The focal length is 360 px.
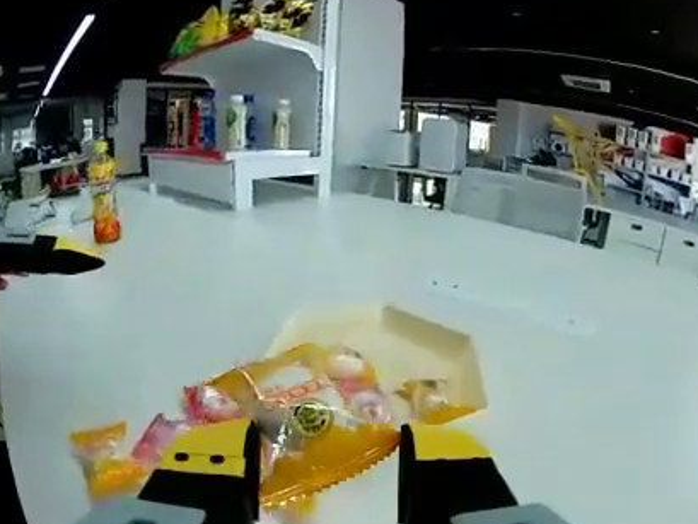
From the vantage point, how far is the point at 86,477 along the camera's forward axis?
17.3 cm

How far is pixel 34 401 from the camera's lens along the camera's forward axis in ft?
0.723

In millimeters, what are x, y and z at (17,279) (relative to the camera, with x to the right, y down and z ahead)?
(-585, 37, 436)

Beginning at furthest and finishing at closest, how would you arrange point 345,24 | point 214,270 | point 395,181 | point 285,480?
point 395,181, point 345,24, point 214,270, point 285,480

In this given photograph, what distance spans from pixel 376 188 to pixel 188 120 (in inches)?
87.44

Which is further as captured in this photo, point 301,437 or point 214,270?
point 214,270

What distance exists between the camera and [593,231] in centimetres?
203.9

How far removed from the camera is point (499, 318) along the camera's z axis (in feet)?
1.530

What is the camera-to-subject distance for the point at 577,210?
0.927m

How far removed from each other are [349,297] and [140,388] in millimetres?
303

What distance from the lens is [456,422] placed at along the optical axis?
0.787 ft

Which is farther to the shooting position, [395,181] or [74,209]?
[395,181]

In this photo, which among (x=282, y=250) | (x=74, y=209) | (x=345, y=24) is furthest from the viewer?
(x=345, y=24)

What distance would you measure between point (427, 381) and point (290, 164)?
92.6 centimetres

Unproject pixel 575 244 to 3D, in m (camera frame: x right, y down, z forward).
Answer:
(0.652, -0.043, 0.884)

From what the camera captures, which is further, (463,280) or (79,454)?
(463,280)

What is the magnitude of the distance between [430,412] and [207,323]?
0.279 metres

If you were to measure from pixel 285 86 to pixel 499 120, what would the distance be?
18.408 feet

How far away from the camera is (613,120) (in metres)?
5.067

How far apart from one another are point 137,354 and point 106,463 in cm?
17.4

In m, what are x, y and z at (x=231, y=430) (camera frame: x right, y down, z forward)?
(-0.033, 0.049, 0.091)

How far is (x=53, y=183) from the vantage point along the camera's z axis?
1.125m

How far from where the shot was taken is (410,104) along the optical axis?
5.691 meters
